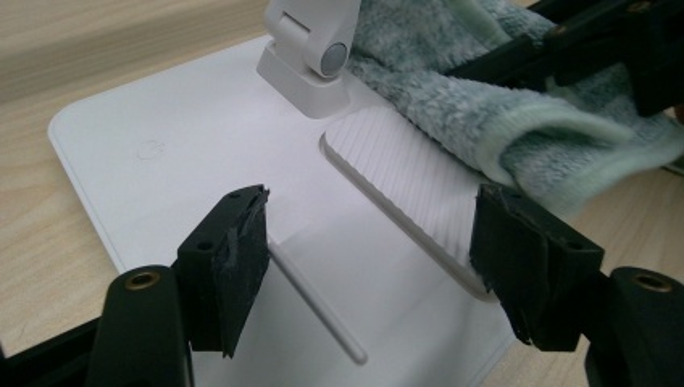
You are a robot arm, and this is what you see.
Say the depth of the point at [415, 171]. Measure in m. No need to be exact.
0.12m
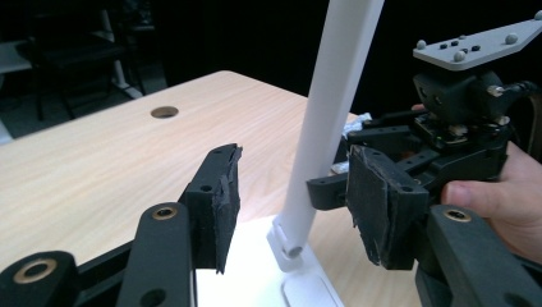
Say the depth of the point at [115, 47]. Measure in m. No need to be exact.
1.41m
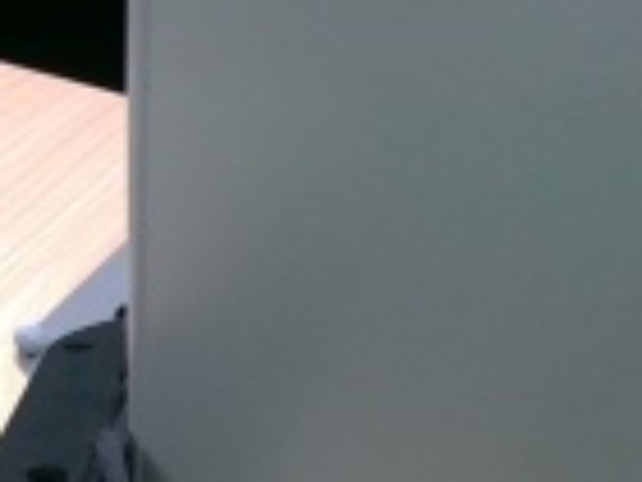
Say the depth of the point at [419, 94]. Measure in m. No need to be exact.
0.06m
